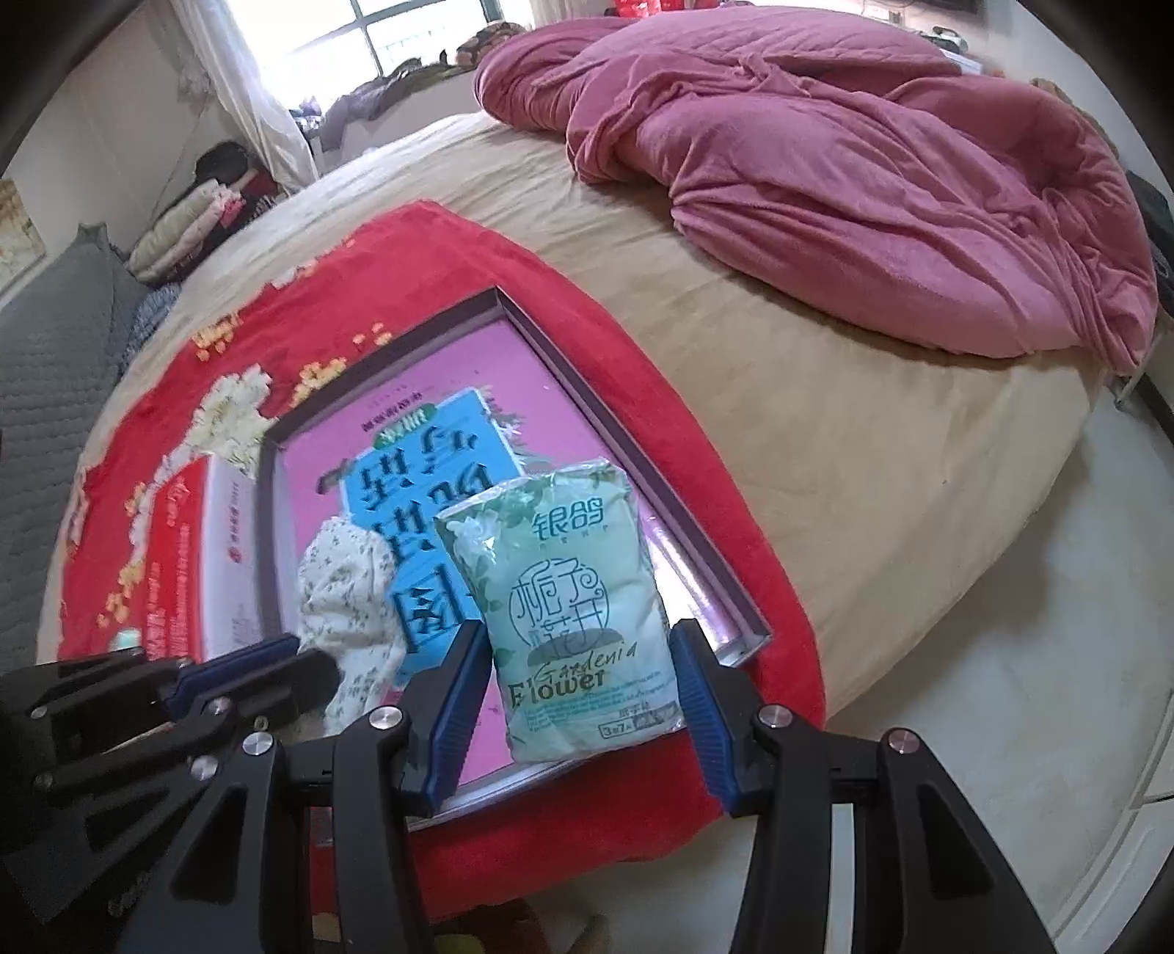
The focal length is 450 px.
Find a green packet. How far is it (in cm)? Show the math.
Pixel: (548, 551)
Endpoints: (489, 633), (656, 590)
Size in pixels = sqrt((656 - 489)^2 + (633 - 590)^2) = 172 px
Real size ≈ 4.3 cm
Distance from the camera = focal length * real size / size in pixels = 450 * 4.3 / 172 = 11.2 cm
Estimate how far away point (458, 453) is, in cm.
26.8
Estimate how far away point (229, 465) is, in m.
0.238
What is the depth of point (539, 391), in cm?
27.9
